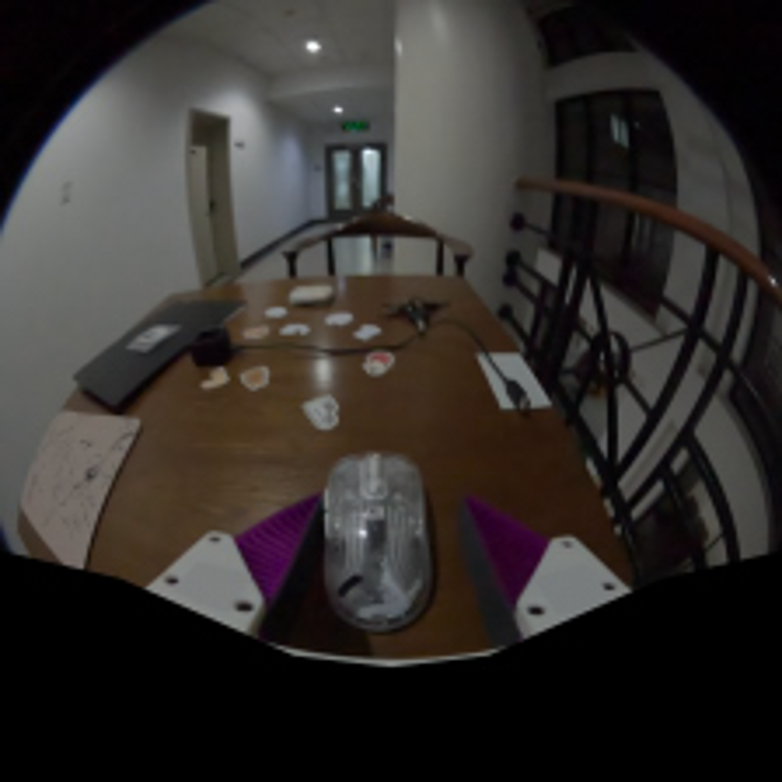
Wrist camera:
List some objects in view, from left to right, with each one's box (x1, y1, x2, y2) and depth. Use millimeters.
black power adapter: [192, 328, 234, 367]; 333 mm
sticker: [202, 367, 230, 391]; 319 mm
sticker: [241, 367, 269, 391]; 320 mm
wooden chair: [283, 209, 471, 279]; 1132 mm
sticker: [304, 394, 339, 429]; 278 mm
sticker: [353, 325, 381, 342]; 403 mm
sticker: [363, 353, 394, 377]; 343 mm
white paper: [478, 353, 552, 408]; 341 mm

